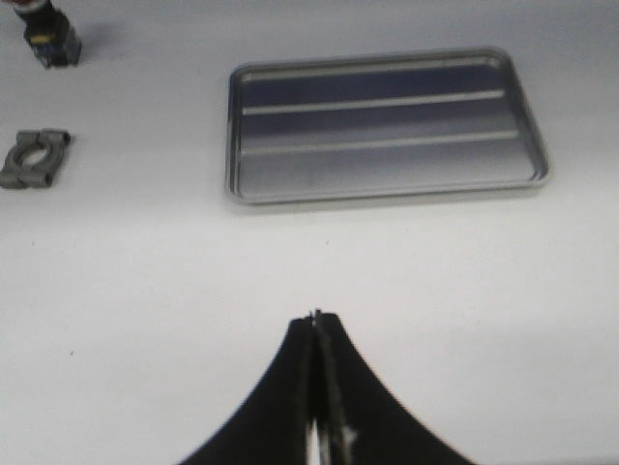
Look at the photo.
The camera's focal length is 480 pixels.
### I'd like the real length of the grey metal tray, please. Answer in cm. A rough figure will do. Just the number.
24

